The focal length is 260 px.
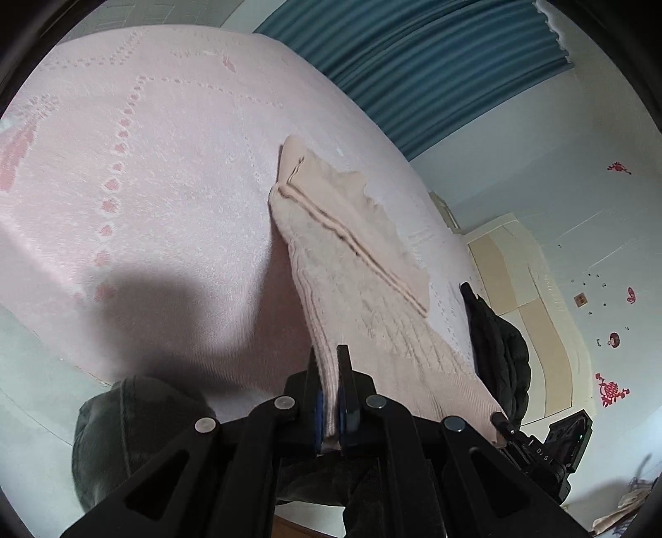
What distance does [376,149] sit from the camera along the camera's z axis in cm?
93.7

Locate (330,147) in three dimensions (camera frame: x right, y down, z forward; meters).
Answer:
(0.006, -0.329, 0.537)

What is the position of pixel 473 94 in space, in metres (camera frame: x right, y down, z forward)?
(1.224, -1.619, 1.423)

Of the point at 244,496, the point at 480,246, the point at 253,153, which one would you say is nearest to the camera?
the point at 244,496

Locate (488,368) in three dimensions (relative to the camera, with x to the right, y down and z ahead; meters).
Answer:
(0.515, 0.263, 0.670)

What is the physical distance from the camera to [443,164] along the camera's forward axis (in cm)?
203.0

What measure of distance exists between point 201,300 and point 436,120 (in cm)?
233.6

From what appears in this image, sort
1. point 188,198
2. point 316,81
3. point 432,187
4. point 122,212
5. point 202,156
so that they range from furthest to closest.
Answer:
point 432,187 → point 316,81 → point 202,156 → point 188,198 → point 122,212

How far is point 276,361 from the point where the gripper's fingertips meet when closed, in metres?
0.09

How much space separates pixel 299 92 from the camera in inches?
23.61

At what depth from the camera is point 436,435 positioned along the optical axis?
62 mm

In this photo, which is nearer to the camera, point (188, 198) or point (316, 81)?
point (188, 198)

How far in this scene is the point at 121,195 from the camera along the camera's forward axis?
0.14m

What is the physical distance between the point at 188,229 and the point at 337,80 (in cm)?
210.1

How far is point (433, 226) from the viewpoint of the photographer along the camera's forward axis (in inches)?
42.11

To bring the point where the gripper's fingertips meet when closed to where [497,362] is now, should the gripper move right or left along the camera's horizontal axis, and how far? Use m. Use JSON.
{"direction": "right", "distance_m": 0.527}

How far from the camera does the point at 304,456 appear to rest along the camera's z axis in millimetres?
63

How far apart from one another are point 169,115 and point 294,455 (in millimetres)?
344

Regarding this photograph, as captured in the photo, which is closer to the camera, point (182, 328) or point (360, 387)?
point (360, 387)

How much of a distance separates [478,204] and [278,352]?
258.6 centimetres

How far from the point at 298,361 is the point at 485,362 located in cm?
74.9

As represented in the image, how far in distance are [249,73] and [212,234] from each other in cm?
52.3

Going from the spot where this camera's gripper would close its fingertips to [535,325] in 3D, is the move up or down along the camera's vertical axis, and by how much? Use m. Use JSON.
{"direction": "down", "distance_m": 0.204}

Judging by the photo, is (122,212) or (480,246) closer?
(122,212)

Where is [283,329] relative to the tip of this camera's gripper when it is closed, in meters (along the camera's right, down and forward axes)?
(-0.039, 0.003, 0.091)

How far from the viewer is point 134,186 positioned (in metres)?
0.15

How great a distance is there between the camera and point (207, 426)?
0.06 m
